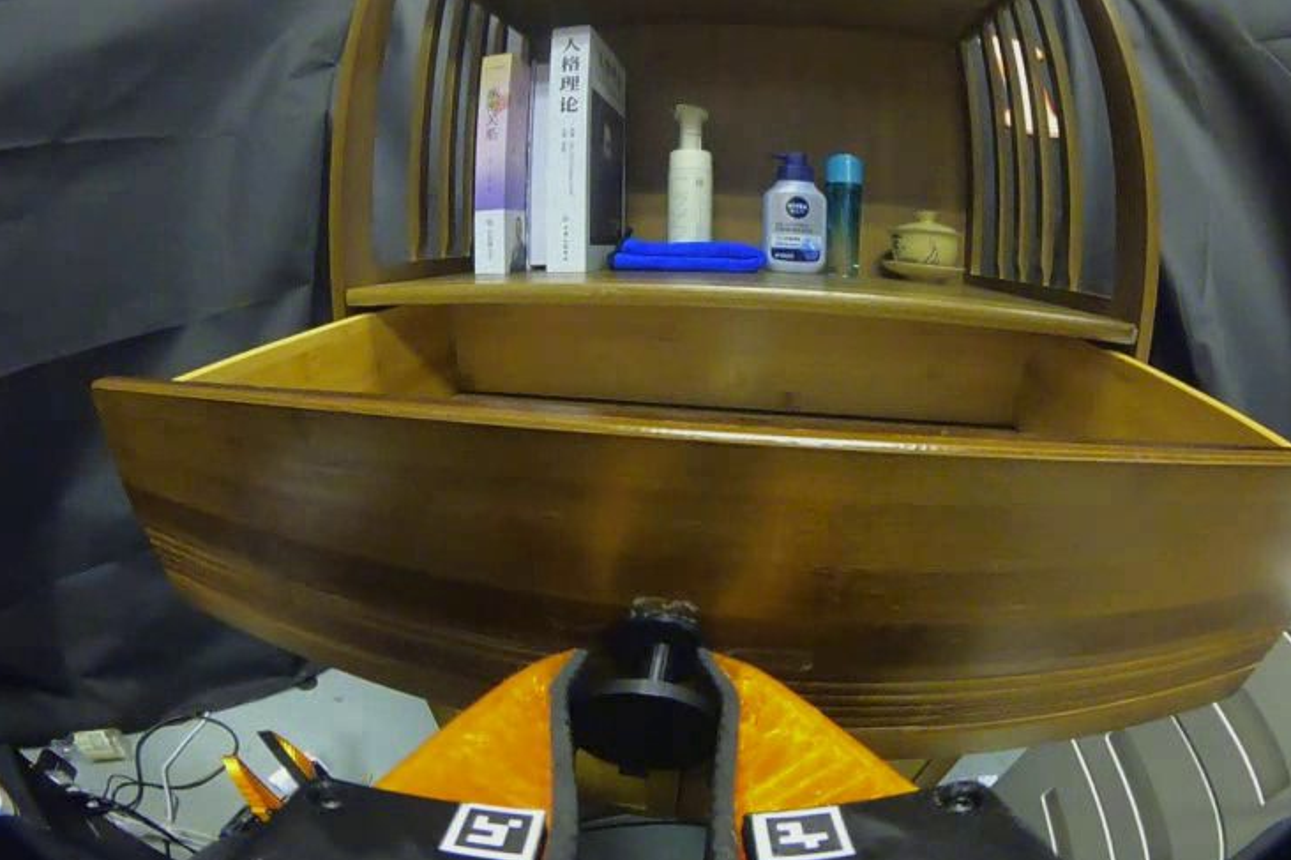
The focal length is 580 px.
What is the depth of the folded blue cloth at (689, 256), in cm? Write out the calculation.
True size ≈ 13.4 cm
Edge pixels: (614, 254), (765, 259)
Size in the image = √((765 - 614)² + (259 - 254)²) = 151 px
Distance from the camera = focal length · true size / size in the image = 580 · 13.4 / 151 = 51.5 cm
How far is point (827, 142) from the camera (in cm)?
56.4
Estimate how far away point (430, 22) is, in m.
0.36
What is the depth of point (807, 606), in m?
0.14
